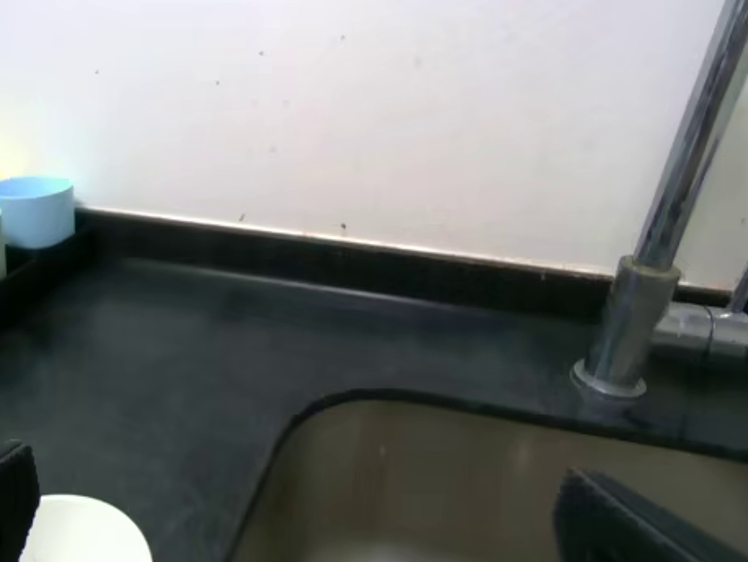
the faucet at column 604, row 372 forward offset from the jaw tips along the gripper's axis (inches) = 9.5
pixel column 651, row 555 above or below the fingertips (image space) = below
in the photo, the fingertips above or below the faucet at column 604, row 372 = below
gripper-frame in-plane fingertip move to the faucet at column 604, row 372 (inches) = right by 8.5, then down by 6.1
